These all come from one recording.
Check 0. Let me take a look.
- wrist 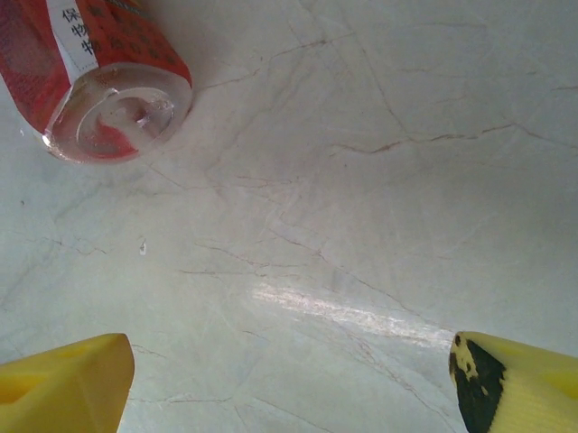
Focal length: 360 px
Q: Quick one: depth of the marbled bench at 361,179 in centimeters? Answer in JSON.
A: {"result_cm": 15.4}
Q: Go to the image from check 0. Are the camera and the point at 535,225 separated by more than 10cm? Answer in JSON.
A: {"result": true}
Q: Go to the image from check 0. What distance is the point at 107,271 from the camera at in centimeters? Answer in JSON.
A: {"result_cm": 24.4}
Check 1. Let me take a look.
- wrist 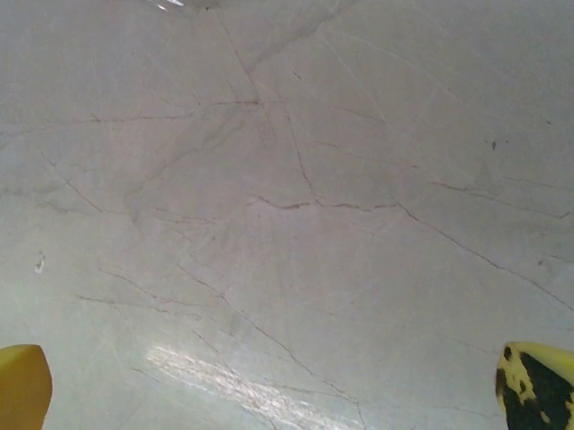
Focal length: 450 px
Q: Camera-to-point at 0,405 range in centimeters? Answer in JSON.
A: {"result_cm": 7.7}
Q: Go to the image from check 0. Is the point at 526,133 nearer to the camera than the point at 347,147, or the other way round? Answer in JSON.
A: {"result": "point at 526,133"}
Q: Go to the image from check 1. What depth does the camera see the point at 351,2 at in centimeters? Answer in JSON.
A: {"result_cm": 20.1}
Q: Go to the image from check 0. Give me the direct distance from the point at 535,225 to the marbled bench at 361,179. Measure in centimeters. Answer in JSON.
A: {"result_cm": 6.6}
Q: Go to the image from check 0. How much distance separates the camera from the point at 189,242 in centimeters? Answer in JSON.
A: {"result_cm": 20.5}
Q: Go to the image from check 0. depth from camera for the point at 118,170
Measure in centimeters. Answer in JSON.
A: {"result_cm": 22.4}
